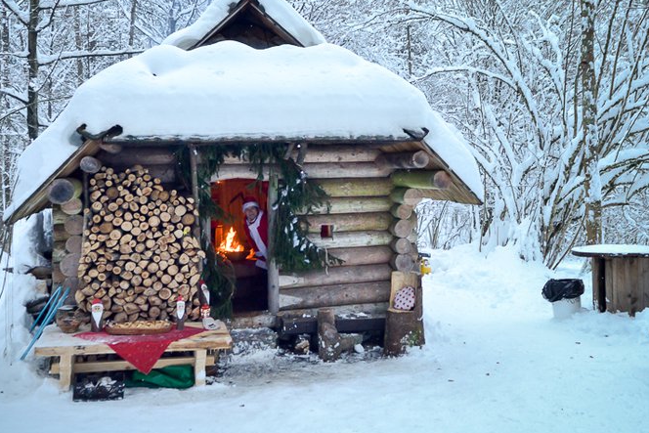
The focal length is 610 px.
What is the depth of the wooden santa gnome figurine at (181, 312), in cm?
716.0
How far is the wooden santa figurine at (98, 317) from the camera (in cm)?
702.3
